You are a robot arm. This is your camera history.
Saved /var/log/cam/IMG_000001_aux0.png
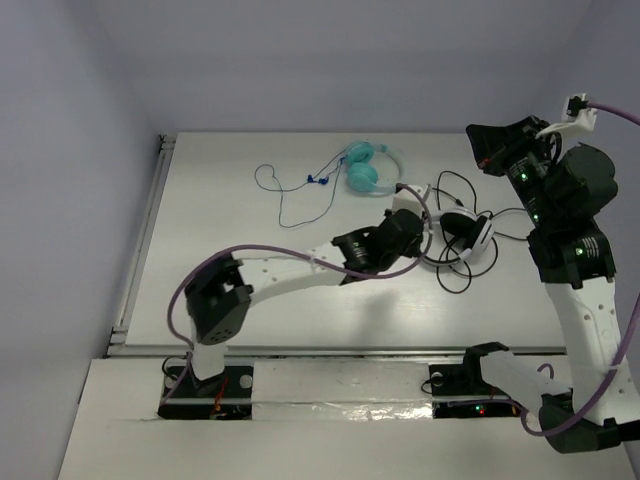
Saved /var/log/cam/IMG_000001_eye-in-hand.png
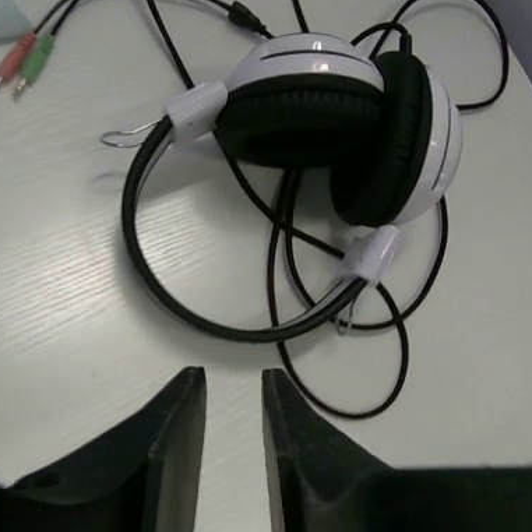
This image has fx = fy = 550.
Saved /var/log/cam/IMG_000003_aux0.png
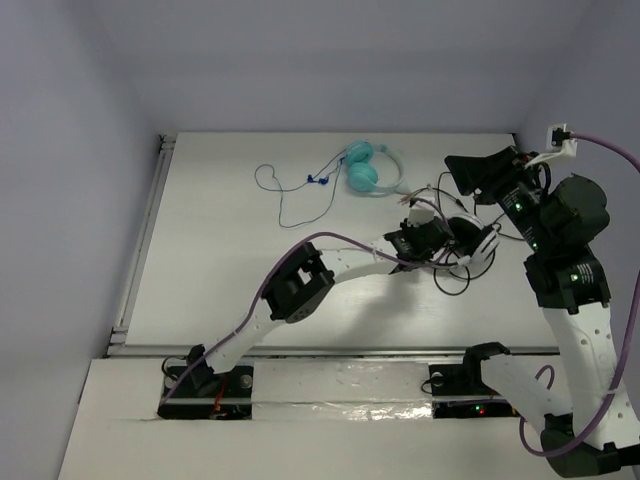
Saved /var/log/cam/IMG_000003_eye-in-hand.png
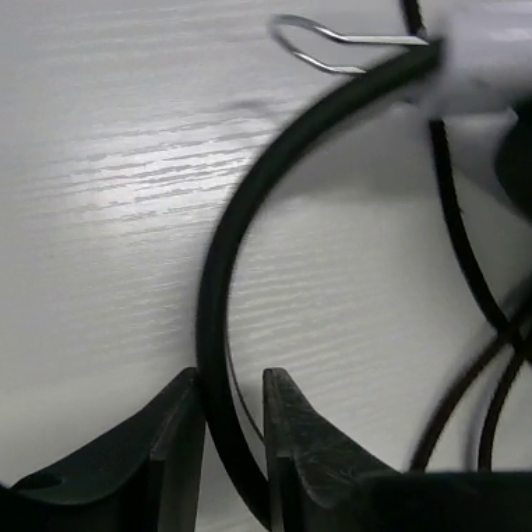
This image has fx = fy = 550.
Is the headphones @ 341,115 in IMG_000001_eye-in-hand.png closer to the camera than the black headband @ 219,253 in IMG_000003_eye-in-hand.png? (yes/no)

no

